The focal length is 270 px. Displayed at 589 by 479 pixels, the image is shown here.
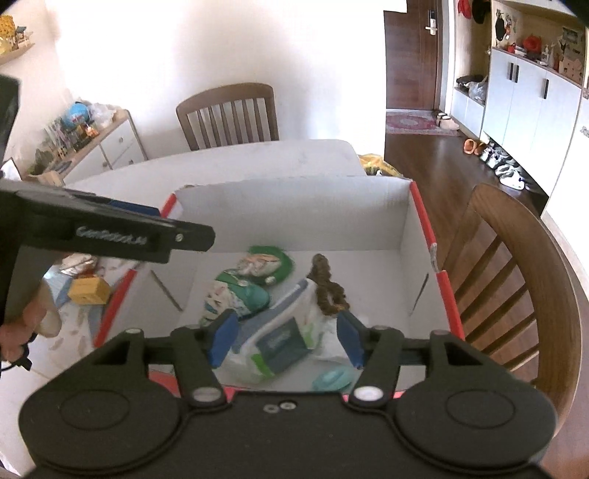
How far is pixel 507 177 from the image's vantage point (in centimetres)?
151.7

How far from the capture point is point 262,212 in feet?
1.053

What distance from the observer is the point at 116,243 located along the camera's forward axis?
0.346 ft

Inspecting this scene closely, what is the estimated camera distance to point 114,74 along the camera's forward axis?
96.0 centimetres

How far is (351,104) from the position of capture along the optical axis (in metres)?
1.142

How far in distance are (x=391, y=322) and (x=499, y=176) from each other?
2.120 meters

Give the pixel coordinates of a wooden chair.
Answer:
(555, 294)

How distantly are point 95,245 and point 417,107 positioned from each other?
323.1 cm

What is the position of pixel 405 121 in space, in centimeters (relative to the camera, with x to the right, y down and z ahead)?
(115.0, -128.2, 232.0)

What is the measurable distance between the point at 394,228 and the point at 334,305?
0.394ft

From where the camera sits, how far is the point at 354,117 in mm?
1195

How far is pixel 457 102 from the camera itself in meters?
2.069

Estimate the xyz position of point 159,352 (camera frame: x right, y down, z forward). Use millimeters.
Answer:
(-44, 34, 82)

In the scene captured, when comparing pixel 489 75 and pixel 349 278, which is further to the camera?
pixel 489 75

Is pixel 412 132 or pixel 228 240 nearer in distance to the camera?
pixel 228 240

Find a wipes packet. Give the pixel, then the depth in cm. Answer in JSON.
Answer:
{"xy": [284, 341], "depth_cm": 23.8}

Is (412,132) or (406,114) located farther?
(406,114)

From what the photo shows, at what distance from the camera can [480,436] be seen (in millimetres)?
35

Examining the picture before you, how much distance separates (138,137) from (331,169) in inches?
49.59

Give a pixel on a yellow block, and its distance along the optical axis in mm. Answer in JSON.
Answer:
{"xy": [88, 291], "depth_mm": 322}
